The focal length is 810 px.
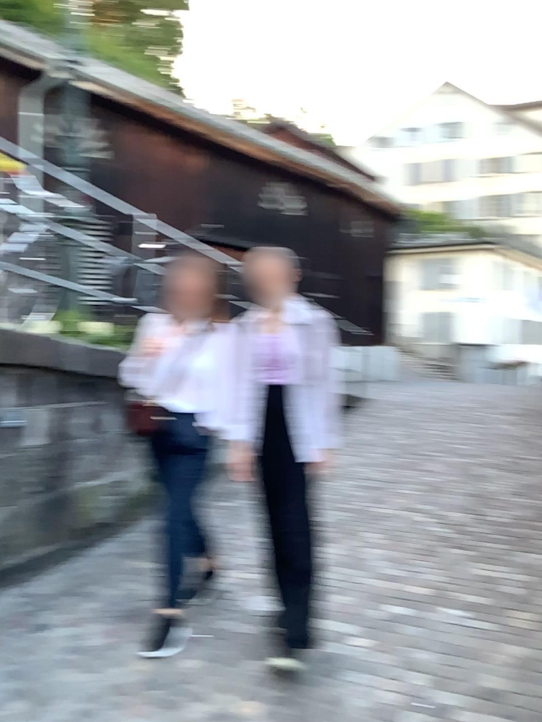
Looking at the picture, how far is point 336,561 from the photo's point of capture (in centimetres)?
458

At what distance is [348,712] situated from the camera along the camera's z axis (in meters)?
2.92

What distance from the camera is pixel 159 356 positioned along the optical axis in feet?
11.8

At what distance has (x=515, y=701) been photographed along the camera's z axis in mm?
3050

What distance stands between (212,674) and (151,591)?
0.93 metres

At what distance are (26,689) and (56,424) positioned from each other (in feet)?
5.59

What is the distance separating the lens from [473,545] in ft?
15.9

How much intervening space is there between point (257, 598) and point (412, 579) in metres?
0.87

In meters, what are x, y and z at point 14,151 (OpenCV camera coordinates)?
(-1.39, -1.13, 4.29)

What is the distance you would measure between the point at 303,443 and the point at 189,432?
0.52 meters

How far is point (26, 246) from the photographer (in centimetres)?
464

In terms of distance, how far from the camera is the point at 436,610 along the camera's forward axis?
12.8 feet

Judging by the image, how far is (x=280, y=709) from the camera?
2927 mm

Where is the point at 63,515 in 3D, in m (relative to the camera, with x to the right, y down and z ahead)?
(-1.17, 0.88, 4.54)

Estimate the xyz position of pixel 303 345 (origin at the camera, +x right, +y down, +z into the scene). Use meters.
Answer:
(0.14, -0.07, 3.45)

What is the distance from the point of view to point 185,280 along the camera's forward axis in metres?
3.61
